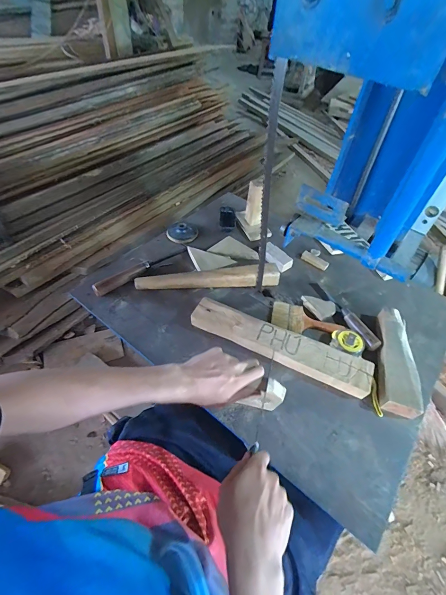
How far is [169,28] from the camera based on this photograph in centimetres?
210.9

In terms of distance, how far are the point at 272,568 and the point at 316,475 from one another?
0.251 meters

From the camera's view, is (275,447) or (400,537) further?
(400,537)

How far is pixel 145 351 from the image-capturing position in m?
0.654

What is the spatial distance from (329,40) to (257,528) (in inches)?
21.54

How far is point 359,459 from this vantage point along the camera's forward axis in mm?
528

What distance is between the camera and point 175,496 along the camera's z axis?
43.7cm

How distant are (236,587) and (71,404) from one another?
27.3 centimetres

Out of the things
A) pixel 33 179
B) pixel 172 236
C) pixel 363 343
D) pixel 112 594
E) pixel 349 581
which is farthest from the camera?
pixel 33 179

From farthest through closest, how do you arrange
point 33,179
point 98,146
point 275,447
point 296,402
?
point 98,146
point 33,179
point 296,402
point 275,447

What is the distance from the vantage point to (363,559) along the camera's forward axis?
1.010 m

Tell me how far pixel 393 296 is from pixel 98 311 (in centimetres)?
76.0

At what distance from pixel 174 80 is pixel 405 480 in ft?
7.282

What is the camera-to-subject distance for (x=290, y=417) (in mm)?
568

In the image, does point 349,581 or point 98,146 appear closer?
point 349,581

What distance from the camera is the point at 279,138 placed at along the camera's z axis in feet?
7.806

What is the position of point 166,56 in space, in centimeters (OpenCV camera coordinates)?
(-29.6, -127.7, 158.2)

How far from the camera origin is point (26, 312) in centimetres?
134.9

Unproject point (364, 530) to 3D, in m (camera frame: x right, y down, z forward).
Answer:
(0.221, 0.364, 0.456)

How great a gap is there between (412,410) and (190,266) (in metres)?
0.608

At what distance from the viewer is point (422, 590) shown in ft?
3.222

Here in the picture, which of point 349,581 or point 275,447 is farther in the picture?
point 349,581

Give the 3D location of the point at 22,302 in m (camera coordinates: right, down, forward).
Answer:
(-0.910, 0.025, 1.352)
